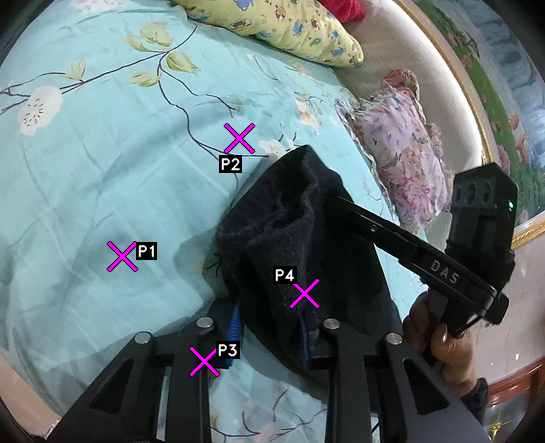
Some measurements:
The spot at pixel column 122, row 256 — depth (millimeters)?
71 millimeters

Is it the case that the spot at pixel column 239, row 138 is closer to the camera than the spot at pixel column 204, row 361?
no

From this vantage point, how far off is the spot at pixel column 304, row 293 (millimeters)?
92 millimeters

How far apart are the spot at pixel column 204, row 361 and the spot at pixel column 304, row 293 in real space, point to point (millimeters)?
52 millimeters

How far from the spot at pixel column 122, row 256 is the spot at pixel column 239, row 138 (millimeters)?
112 millimeters

